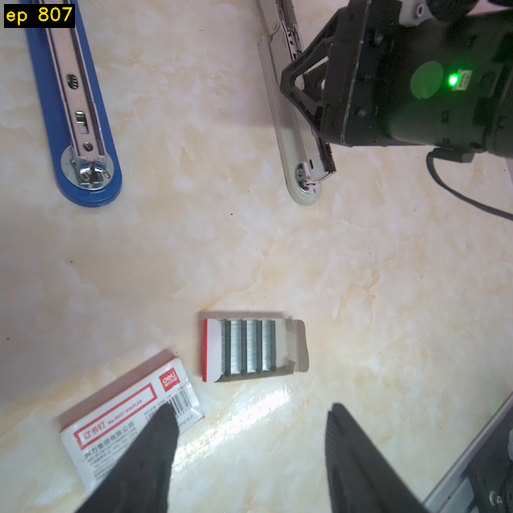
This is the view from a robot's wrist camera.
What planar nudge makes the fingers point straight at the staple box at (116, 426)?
Left by 7.2 centimetres, down by 6.3 centimetres
